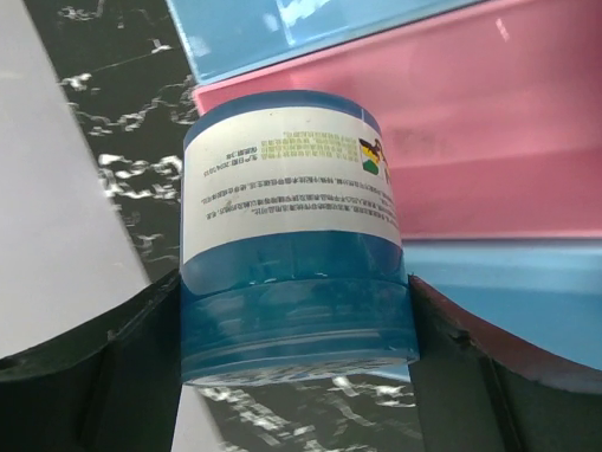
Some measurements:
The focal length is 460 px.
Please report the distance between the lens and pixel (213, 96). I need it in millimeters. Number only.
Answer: 289
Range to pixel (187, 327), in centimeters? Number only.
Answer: 11.4
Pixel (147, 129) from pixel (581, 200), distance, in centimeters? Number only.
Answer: 28.2
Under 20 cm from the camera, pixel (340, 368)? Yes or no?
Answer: Yes
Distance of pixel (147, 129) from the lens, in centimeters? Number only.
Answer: 34.0
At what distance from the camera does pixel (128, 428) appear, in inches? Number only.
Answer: 3.4
